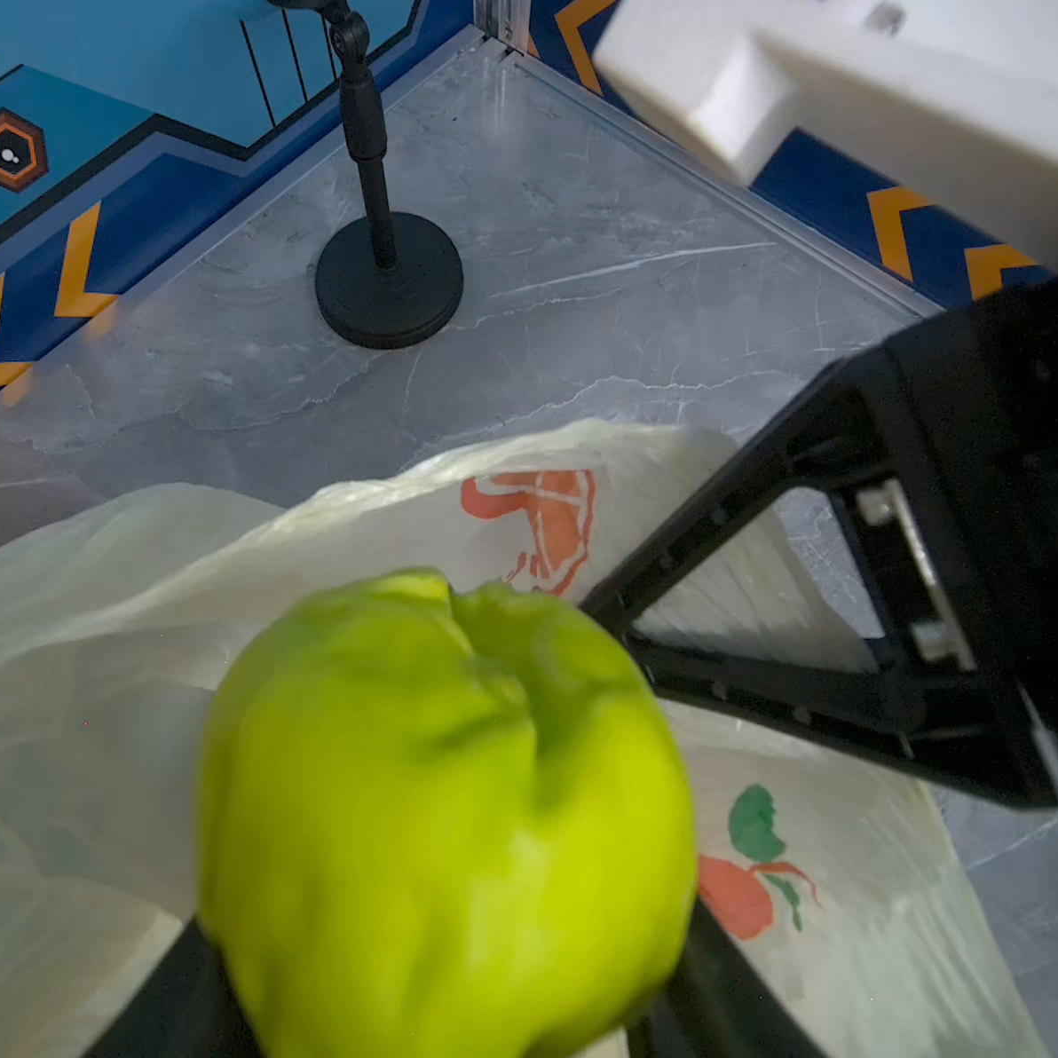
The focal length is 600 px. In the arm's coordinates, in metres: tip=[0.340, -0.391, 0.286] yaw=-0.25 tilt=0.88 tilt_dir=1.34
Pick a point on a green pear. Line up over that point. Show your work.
Green pear: at (442, 805)
Going straight down, the gripper lands at: (456, 853)
Offset right in the image ≈ 0.000 m
Offset up in the image ≈ 0.007 m
Image right, in the arm's axes = (cos(yaw), sin(yaw)) = (cos(-0.25), sin(-0.25)) = (0.969, -0.247)
Image up, in the arm's axes = (-sin(yaw), cos(yaw)) = (0.247, 0.969)
Move = offset right × image right + offset up × image up = 0.000 × (0.969, -0.247) + 0.007 × (0.247, 0.969) = (0.002, 0.007) m
Target = tip + move = (0.340, -0.391) + (0.002, 0.007) = (0.342, -0.384) m
Length of the move = √(0.002² + 0.007²) = 0.007 m
Lined up to begin with (within 0.02 m)? 0.007 < 0.02, so yes
